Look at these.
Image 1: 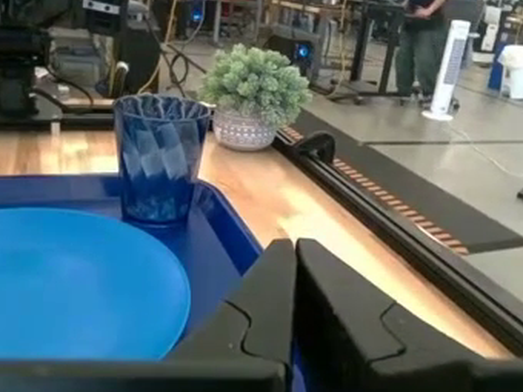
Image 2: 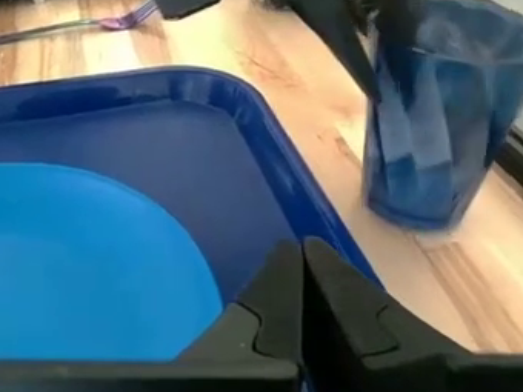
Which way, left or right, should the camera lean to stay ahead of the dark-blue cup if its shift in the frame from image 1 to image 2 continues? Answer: right
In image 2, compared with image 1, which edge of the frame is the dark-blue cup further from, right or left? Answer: left
